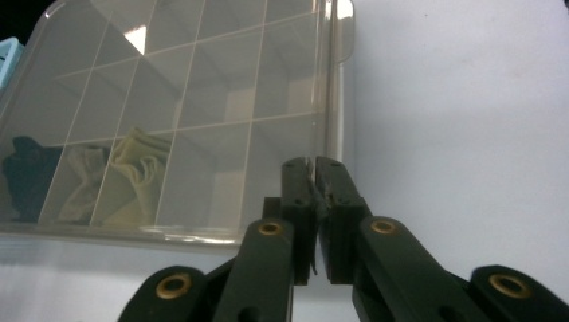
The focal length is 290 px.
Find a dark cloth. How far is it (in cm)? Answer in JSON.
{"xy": [22, 169], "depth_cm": 25.1}
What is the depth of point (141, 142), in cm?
21.4
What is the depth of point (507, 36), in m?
0.20
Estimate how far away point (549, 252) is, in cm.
15.6
